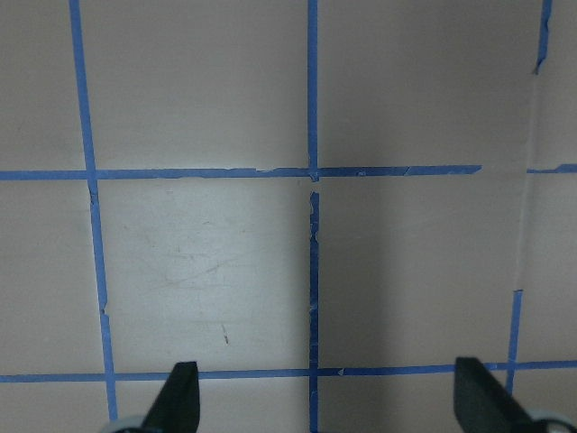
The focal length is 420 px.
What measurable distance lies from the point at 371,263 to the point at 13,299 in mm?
409

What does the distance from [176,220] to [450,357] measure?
361mm

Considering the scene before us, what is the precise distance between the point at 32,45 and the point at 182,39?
0.15 metres

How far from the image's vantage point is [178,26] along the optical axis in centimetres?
42.4

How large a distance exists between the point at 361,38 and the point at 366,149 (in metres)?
0.11

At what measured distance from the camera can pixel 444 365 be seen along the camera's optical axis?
505 millimetres

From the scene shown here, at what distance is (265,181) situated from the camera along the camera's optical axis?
45.7 centimetres

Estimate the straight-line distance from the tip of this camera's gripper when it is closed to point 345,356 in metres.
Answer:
0.36

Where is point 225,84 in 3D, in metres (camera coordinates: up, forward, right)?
(0.140, 0.437, -0.068)

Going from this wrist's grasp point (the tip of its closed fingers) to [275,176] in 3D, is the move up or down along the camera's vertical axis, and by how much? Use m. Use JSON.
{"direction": "up", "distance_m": 0.103}

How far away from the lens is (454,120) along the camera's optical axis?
1.480 ft

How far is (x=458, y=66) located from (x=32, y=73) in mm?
442

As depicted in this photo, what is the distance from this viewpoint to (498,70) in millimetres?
443

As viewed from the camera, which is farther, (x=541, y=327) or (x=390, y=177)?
(x=541, y=327)

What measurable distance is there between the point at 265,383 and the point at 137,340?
0.16 meters

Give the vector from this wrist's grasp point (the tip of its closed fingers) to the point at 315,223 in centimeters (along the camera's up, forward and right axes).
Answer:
(5.2, 30.7, 1.5)

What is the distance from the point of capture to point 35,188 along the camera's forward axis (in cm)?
45.0

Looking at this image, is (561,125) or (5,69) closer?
(5,69)

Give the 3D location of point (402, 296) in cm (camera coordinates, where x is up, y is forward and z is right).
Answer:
(-9.1, 48.7, 13.0)

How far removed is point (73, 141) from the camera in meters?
0.44

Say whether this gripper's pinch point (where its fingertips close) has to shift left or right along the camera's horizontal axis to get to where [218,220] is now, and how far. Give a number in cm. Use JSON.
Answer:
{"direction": "left", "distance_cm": 9.3}

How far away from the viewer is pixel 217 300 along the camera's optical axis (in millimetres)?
481

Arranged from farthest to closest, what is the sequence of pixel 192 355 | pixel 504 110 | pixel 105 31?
pixel 192 355 > pixel 504 110 > pixel 105 31

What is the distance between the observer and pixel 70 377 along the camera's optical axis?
0.49 metres

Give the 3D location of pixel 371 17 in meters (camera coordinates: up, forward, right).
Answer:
(0.206, 0.429, 0.083)

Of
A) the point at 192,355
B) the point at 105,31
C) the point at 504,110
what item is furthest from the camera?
the point at 192,355

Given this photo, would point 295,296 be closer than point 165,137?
No
